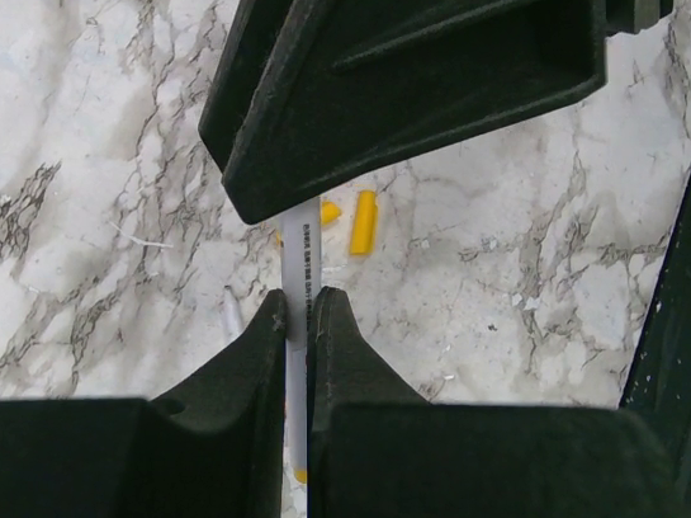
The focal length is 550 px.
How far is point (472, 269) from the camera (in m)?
0.350
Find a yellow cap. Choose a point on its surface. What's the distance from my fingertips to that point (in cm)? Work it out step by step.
Where the fingertips would meet: pixel (305, 303), depth ≈ 14.9 cm
Yellow cap: pixel (365, 215), depth ≈ 34.1 cm
Ahead = object depth - fingertip depth = 34.1 - 14.9 = 19.2 cm
Right of the fingertips ≈ 2.8 cm
Down from the fingertips ≈ -3.0 cm
Straight-line distance = √(ahead² + right² + down²) = √(19.2² + 2.8² + (-3.0)²) = 19.6 cm
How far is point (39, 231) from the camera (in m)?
0.324
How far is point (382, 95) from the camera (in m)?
0.113
